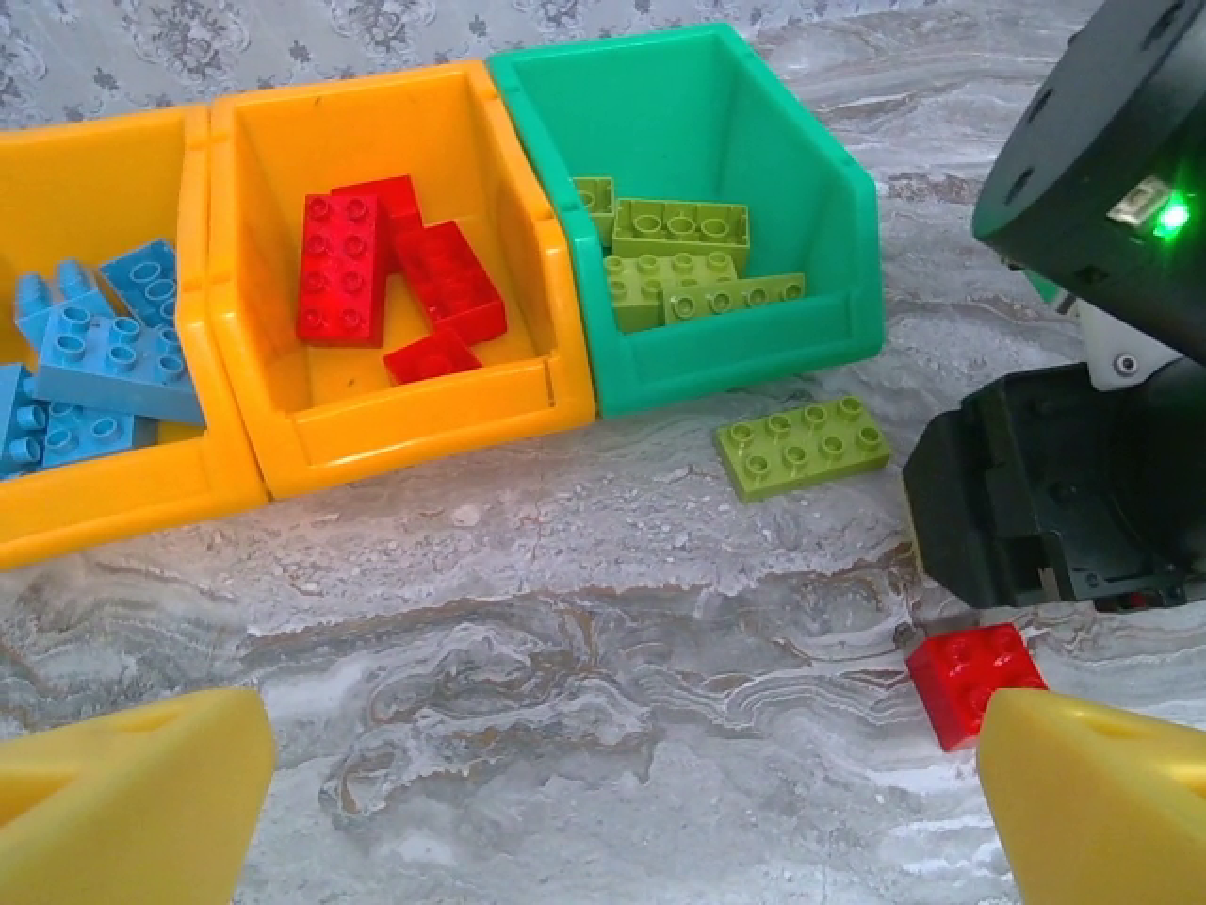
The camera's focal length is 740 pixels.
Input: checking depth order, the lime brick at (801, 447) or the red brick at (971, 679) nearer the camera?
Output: The red brick.
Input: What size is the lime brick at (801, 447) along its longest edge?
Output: ~6.3 cm.
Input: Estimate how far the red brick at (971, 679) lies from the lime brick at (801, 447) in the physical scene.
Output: ~10.2 cm.
